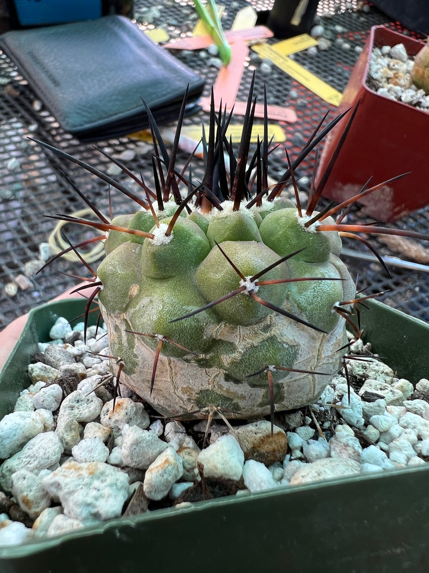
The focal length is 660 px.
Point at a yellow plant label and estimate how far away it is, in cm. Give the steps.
Location: (237, 132)
Opposite edges: (182, 131), (285, 133)
Span in the image = √((285 − 182)² + (133 − 131)²) = 103 px
Real span ≈ 5.1 cm
Depth = focal length × real span ÷ span in the image = 660 × 5.1 ÷ 103 = 32.7 cm
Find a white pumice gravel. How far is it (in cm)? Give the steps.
Location: (88, 490)
Opposite edges: (42, 482), (126, 496)
Span in the image = √((126 − 42)² + (496 − 482)²) = 85 px
Real span ≈ 1.8 cm
Depth = focal length × real span ÷ span in the image = 660 × 1.8 ÷ 85 = 14.0 cm
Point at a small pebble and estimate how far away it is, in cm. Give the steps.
Location: (325, 470)
Opposite edges: (291, 477), (359, 464)
Span in the image = √((359 − 291)² + (477 − 464)²) = 69 px
Real span ≈ 1.4 cm
Depth = focal length × real span ÷ span in the image = 660 × 1.4 ÷ 69 = 13.4 cm
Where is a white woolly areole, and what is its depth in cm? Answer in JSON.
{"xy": [228, 210], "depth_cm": 13.8}
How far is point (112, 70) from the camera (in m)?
0.326
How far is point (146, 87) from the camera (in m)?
0.315
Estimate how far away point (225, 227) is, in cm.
13.7
